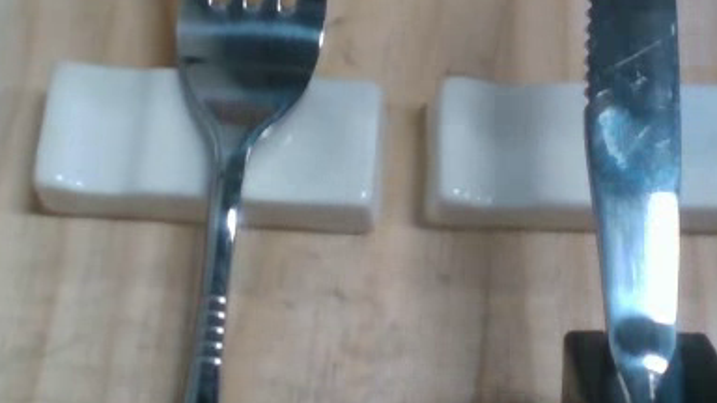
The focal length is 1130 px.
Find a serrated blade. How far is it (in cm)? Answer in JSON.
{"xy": [632, 112], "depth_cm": 17.7}
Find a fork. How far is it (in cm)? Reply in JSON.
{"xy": [245, 55], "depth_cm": 25.1}
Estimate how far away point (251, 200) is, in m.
0.25
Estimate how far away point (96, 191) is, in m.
0.25
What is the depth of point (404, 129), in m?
0.27
